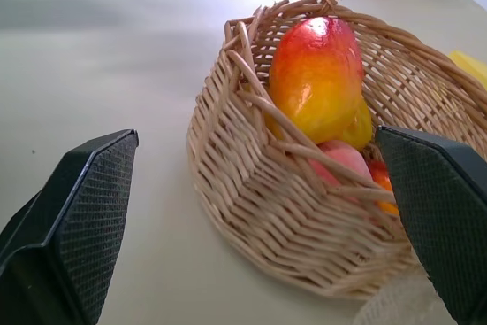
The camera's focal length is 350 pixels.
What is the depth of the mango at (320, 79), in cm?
21.5
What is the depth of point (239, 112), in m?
0.184
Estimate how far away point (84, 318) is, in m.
0.065
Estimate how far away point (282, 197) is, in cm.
17.6
